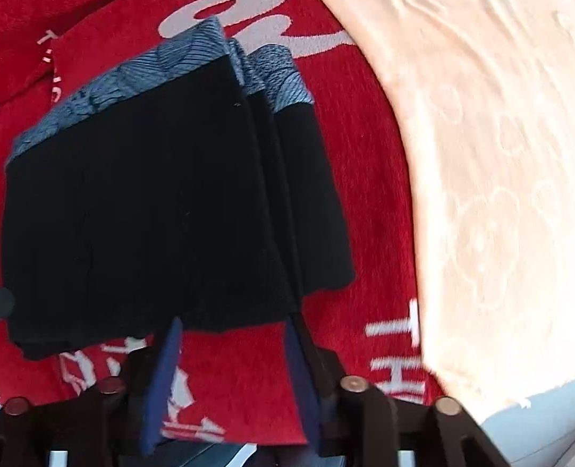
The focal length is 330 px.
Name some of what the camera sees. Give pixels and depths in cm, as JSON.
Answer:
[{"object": "peach cloth", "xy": [505, 134], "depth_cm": 20.5}]

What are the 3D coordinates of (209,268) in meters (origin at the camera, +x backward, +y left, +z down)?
(-0.171, 0.042, 0.019)

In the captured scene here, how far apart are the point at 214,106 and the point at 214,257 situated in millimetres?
89

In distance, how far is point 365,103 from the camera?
22.6 cm

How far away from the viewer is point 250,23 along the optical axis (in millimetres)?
257

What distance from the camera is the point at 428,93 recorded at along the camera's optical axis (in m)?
0.22

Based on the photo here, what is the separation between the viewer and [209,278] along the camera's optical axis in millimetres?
169

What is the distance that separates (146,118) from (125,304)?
0.12 metres

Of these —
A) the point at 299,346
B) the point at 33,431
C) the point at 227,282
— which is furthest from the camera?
the point at 227,282

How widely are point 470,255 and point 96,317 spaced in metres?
0.26

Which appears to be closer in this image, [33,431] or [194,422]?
[33,431]

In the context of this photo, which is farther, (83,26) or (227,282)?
(83,26)

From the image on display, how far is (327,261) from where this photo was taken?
0.604ft

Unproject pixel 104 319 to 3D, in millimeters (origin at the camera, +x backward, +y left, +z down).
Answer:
(-191, 122, 59)

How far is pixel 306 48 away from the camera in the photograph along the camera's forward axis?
242 mm

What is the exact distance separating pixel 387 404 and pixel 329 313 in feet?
0.50

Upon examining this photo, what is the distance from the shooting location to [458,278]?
0.676 ft

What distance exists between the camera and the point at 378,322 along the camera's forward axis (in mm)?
213
